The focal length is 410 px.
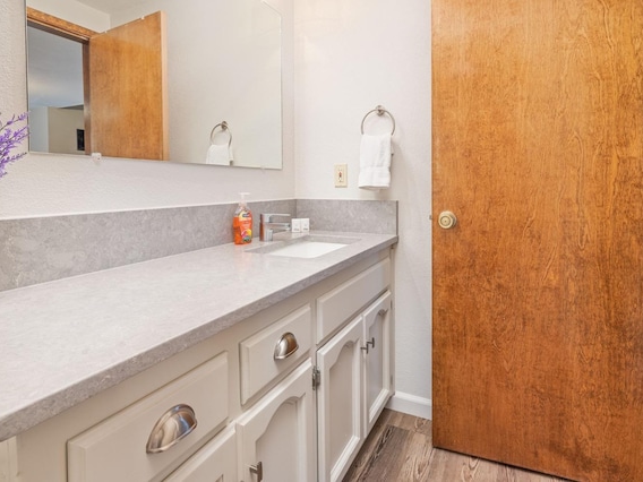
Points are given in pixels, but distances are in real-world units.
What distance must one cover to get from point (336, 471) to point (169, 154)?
3.65 ft

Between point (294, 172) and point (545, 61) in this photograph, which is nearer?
point (545, 61)

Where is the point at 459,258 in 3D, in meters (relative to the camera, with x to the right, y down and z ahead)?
(0.51, 0.07, 1.51)

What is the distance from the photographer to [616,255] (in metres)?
1.31

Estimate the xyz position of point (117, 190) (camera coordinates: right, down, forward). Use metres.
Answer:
(-0.56, -0.14, 1.13)

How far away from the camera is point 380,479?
1428 mm

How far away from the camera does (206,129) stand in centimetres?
148

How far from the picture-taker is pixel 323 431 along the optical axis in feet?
3.71

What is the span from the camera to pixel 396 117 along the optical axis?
5.74ft

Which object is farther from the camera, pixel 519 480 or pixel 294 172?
pixel 294 172

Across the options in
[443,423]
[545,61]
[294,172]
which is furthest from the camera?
[294,172]

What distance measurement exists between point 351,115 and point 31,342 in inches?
61.1

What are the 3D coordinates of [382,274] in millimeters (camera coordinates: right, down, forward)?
(246, 135, 1656)

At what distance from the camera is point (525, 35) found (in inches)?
53.4

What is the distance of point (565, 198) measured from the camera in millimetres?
1350

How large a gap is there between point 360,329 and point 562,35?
116cm

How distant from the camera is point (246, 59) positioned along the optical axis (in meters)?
1.71

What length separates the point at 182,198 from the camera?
53.7 inches

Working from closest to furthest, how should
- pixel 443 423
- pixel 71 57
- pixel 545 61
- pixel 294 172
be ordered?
1. pixel 71 57
2. pixel 545 61
3. pixel 443 423
4. pixel 294 172

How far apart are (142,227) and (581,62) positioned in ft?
4.77

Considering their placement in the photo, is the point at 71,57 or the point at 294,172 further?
the point at 294,172

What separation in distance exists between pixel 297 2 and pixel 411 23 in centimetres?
60

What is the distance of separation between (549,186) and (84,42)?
1.44 m
